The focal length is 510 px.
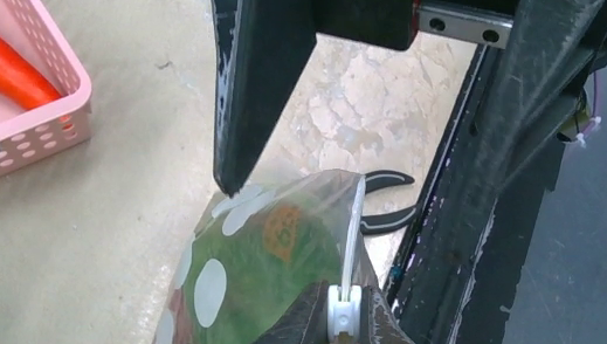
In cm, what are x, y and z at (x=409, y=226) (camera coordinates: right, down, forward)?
(10.0, 5.1, 46.2)

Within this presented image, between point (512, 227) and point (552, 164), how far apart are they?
0.097m

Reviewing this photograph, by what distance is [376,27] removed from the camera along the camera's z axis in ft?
0.597

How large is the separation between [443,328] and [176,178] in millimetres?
262

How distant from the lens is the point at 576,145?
538 millimetres

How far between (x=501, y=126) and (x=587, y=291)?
447mm

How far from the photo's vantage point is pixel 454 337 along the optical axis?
0.426 meters

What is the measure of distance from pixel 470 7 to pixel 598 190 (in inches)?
17.84

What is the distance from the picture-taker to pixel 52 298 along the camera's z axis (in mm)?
374

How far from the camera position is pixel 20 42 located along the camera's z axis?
43.1 centimetres

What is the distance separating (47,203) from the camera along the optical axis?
0.397 metres

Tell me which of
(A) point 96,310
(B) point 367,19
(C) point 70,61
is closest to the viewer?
(B) point 367,19

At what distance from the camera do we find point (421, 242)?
456 mm

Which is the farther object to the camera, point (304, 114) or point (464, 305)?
point (304, 114)

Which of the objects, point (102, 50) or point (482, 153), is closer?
point (482, 153)

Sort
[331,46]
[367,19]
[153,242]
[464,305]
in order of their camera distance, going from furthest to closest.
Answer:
[331,46] > [464,305] > [153,242] > [367,19]

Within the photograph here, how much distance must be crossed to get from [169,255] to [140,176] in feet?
0.223

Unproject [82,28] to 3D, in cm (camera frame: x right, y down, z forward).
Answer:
(-18.0, -11.7, 45.3)

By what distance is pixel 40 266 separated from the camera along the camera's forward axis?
1.249ft

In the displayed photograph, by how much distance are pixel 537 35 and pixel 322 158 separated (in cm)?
35.0

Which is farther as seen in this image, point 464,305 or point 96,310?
point 464,305

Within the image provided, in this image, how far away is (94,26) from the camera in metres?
0.457

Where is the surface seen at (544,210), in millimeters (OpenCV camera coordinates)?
(252, 39, 497)
